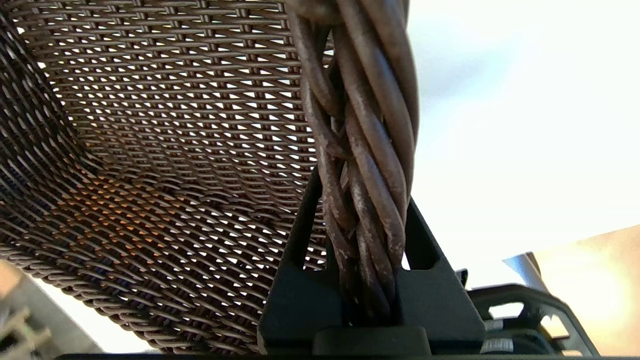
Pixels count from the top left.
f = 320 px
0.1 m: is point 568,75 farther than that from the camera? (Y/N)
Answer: Y
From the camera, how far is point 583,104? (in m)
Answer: 0.242 m
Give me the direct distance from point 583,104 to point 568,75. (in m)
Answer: 0.025 m
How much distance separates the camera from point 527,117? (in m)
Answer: 0.259 m
